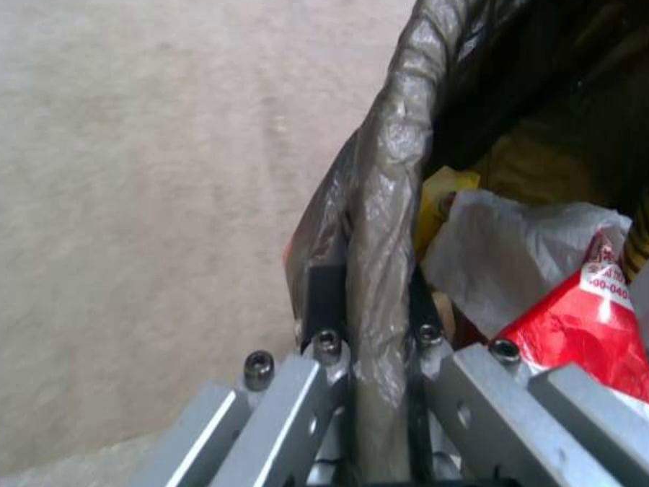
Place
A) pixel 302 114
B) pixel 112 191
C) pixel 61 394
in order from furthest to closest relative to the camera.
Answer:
1. pixel 302 114
2. pixel 112 191
3. pixel 61 394

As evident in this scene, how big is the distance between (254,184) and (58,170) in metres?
0.24

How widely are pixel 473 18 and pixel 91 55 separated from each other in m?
0.59

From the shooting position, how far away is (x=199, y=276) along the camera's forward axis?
0.41 meters

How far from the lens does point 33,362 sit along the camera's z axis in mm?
333

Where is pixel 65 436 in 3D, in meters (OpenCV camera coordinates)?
(-0.230, 0.129, 0.312)

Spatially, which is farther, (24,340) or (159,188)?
(159,188)

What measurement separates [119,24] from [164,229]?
0.34m

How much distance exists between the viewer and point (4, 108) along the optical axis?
18.13 inches

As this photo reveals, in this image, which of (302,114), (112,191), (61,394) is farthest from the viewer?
(302,114)

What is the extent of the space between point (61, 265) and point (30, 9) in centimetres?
39.3

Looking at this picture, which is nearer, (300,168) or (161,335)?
(161,335)

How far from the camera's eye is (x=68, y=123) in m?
0.47

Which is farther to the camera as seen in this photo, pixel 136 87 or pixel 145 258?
pixel 136 87

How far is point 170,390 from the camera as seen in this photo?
34.7 centimetres

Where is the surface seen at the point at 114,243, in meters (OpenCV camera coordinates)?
(-0.243, 0.000, 0.405)

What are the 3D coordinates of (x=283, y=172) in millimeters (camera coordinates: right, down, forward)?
(-60, -77, 510)

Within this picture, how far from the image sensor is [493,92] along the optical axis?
0.20 metres

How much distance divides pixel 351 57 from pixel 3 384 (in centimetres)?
61.9

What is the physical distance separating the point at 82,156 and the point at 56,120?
0.07 m

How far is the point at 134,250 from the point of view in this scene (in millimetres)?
406

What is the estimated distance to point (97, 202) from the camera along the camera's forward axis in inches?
16.72

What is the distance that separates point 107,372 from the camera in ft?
1.12
